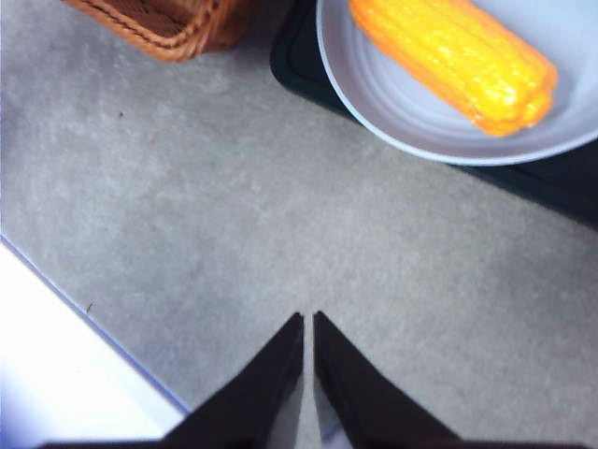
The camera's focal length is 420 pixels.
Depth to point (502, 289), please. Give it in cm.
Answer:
23.1
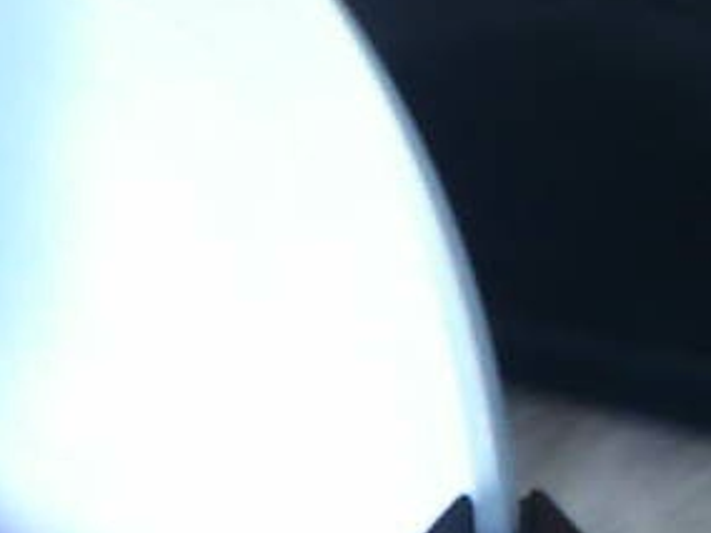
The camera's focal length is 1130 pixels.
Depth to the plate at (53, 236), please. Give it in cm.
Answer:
18.3
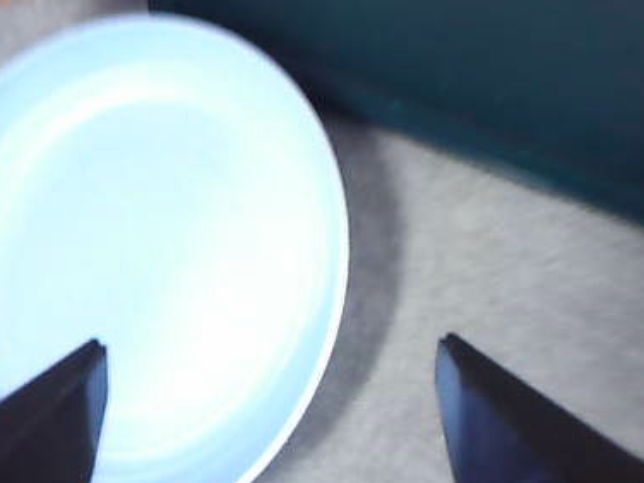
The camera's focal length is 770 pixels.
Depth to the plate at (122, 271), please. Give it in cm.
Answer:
30.7
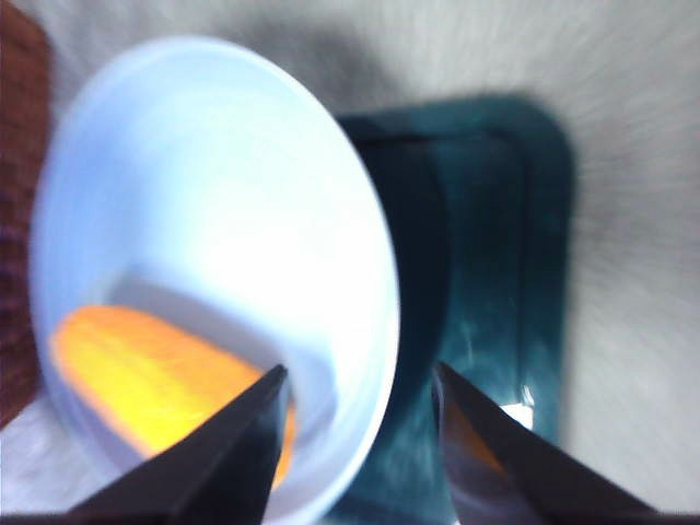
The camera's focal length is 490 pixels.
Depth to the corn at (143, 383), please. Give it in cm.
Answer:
19.1
